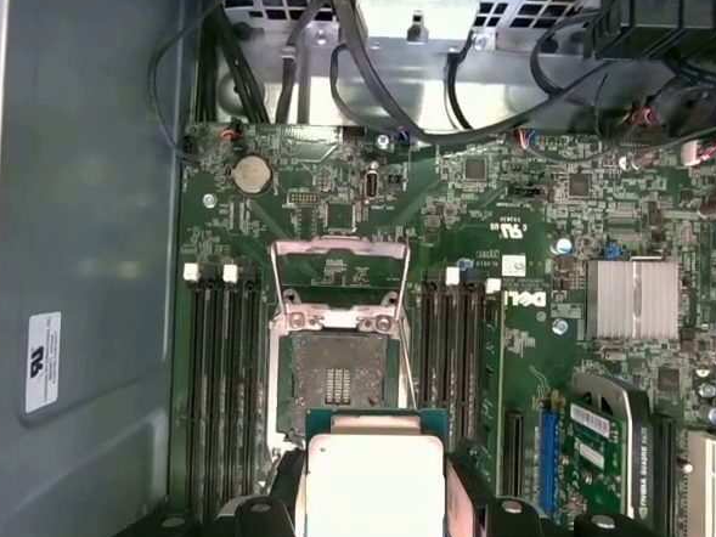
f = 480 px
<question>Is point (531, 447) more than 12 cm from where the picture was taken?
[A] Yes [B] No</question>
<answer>A</answer>
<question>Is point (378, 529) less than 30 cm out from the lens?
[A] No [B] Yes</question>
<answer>B</answer>
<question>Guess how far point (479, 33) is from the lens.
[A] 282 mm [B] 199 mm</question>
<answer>A</answer>
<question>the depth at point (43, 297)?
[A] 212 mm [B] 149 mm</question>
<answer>B</answer>
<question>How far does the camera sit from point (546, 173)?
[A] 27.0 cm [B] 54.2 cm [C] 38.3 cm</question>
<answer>A</answer>
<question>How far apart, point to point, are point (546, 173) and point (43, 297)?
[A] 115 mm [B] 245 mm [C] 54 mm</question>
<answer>B</answer>
